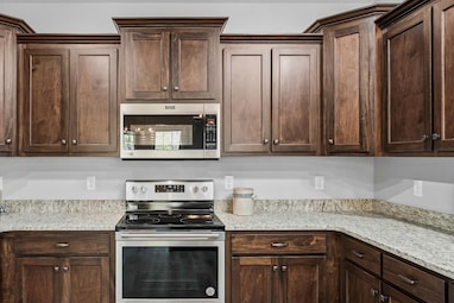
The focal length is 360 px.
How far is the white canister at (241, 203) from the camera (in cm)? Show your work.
Opposite edges: (243, 187), (243, 215)
True size ≈ 23.5 cm
Size in the image = 215 − 187 = 28 px
Distance from the camera = focal length × true size ÷ size in the image = 360 × 23.5 ÷ 28 = 302.1 cm
